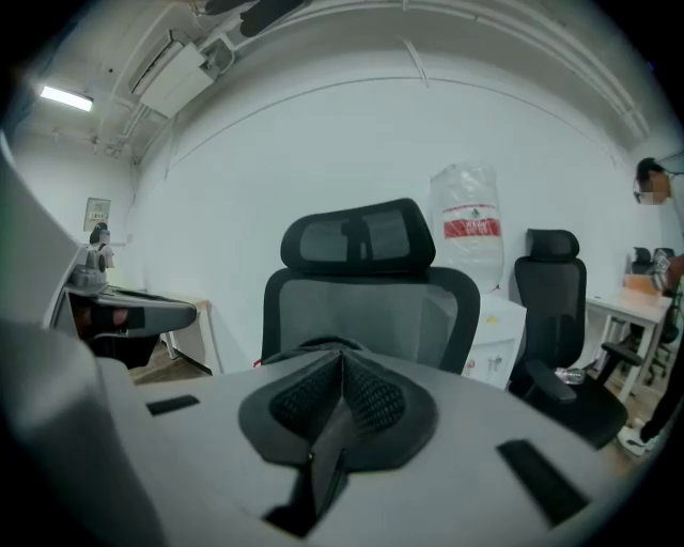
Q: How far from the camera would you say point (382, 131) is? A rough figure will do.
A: Around 63 centimetres.
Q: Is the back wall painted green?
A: No, the back wall is white.
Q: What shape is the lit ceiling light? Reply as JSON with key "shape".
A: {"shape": "rectangular"}
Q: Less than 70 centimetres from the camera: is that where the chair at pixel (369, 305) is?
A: yes
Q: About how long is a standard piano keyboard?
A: A standard 88-key piano keyboard is about 1.2 metres long.
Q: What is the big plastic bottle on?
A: The big plastic bottle is on a white water dispenser.
